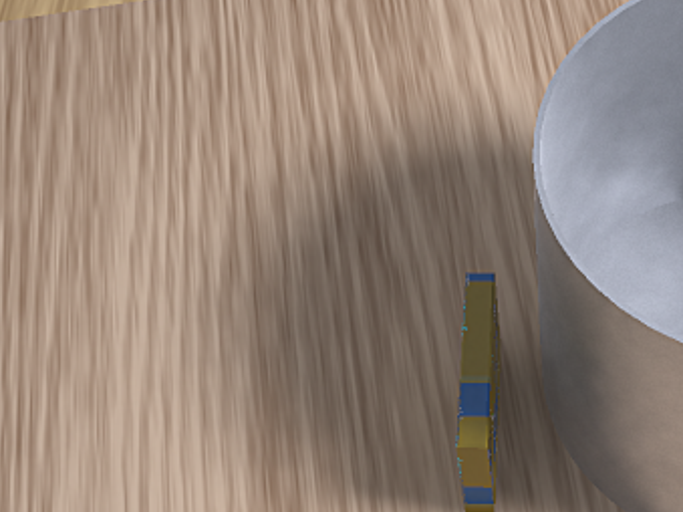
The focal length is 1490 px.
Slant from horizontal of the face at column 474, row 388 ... 0 degrees
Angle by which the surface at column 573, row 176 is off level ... 90 degrees
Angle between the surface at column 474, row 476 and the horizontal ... 90 degrees
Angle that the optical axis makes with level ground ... 54 degrees
